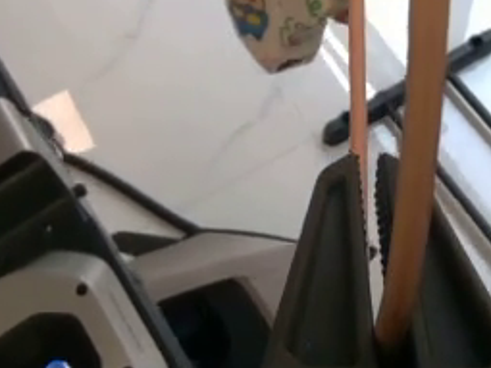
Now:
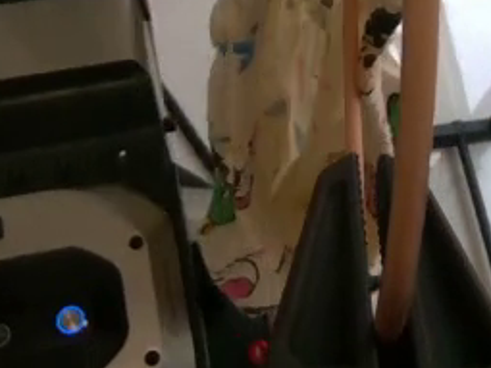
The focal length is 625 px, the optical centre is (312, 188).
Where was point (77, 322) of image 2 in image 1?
out of view
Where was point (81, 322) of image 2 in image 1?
out of view
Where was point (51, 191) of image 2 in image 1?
out of view
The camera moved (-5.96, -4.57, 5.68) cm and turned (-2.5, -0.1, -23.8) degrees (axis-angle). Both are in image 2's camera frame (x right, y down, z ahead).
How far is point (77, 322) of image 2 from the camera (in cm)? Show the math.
In image 1: out of view, so can't triangulate
Depth ≈ 33.1 cm
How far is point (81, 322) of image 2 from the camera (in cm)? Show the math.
In image 1: out of view, so can't triangulate
Depth ≈ 33.1 cm
